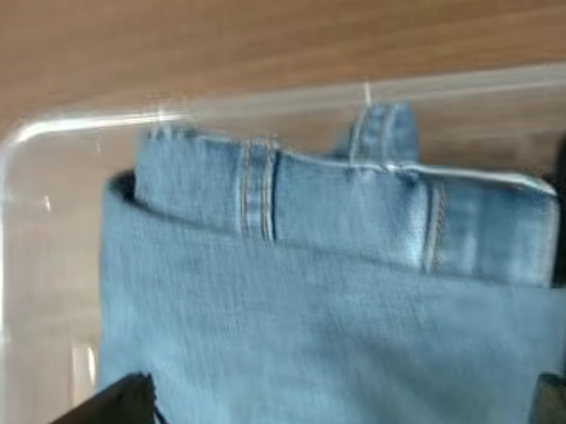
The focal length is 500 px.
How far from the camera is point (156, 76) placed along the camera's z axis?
1.192ft

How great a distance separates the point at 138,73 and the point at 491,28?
0.242 metres

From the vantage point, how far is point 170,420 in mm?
206

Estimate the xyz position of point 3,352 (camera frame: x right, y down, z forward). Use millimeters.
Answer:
(-188, 96, 364)

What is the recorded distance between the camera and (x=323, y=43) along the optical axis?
1.107ft

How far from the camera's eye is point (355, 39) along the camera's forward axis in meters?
0.332

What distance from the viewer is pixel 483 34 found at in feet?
1.024

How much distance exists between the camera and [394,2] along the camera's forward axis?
329 mm

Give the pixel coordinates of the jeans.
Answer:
[332, 327]

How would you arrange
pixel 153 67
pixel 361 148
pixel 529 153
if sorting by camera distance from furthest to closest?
pixel 153 67, pixel 529 153, pixel 361 148

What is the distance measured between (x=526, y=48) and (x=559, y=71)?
0.025m

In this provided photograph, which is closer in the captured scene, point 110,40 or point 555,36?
point 555,36

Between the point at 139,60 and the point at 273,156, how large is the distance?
221mm

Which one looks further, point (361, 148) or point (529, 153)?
point (529, 153)

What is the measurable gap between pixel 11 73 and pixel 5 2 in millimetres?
56

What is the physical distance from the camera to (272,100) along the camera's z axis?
1.118ft

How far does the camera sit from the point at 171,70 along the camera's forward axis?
361 mm

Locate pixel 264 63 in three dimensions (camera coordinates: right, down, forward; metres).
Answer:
(-0.012, -0.100, 0.345)
